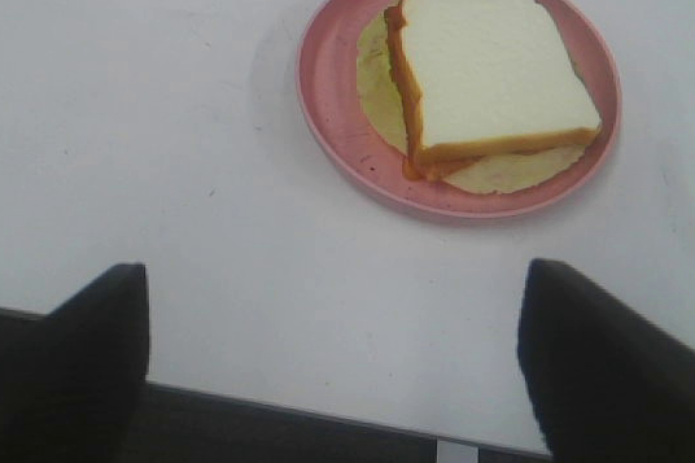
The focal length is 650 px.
<question>Relative to the hand, does the sandwich at (484, 69) fall on the left or right?</question>
<answer>right</answer>
<question>How much farther forward along the approach axis is the sandwich at (484, 69) than the fingertips (inches)? A rough figure will do.</question>
<answer>11 inches</answer>
